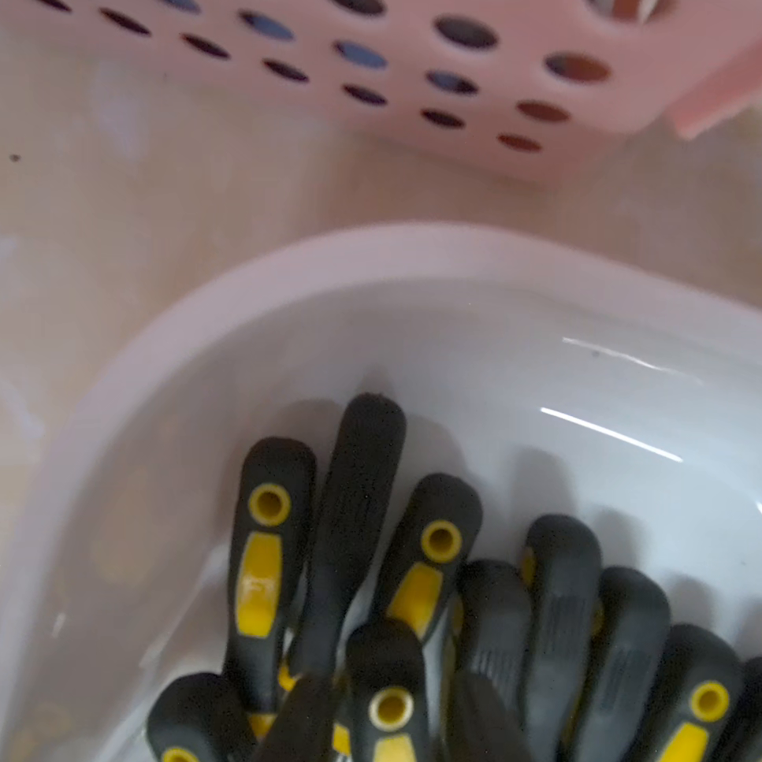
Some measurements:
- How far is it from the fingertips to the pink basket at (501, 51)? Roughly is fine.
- It's 0.10 m.
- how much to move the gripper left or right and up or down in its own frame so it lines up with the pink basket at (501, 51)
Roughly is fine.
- You'd move 0.01 m right and 0.09 m up.
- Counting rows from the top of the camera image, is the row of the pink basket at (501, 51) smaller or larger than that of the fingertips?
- The row number is smaller for the pink basket at (501, 51).
